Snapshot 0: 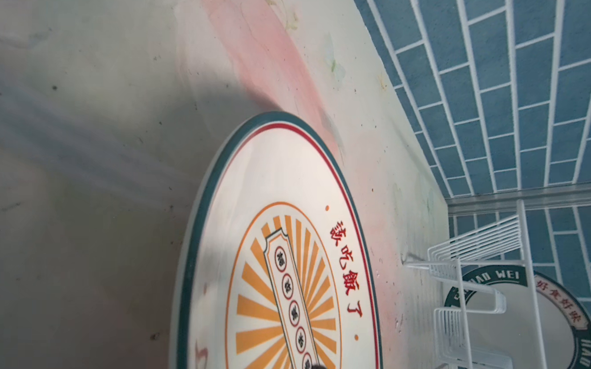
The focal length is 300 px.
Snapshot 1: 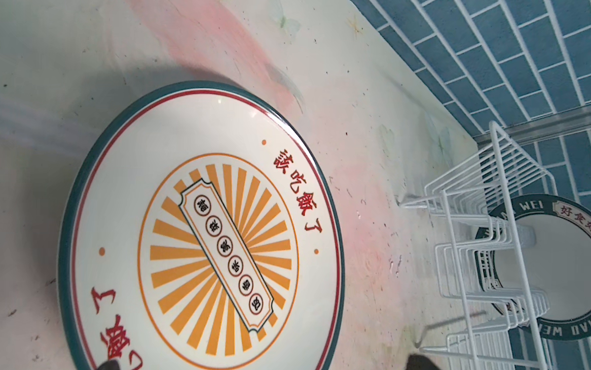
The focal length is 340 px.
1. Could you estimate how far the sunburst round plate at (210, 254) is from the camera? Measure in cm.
Around 21.1 cm
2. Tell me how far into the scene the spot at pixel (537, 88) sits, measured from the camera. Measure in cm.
Around 64.6 cm
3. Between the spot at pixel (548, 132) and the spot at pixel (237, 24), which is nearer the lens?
The spot at pixel (237, 24)
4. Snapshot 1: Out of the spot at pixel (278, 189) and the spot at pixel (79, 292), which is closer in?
The spot at pixel (79, 292)
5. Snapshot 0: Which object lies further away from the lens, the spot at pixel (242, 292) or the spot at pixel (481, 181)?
The spot at pixel (481, 181)
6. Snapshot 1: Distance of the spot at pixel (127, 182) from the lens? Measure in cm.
Around 18.1 cm
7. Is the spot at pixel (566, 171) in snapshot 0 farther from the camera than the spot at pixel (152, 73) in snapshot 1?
Yes
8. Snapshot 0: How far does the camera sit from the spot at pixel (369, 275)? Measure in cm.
Around 23.5 cm
